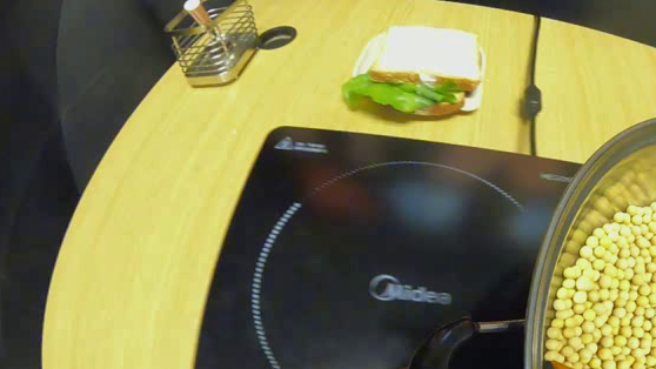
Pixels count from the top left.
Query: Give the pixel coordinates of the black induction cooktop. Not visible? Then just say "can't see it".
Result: (340, 254)
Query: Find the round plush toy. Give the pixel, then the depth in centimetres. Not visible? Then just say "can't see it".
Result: can't see it
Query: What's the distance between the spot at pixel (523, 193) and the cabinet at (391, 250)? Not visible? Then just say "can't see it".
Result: can't see it
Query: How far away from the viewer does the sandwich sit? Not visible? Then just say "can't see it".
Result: 33 cm
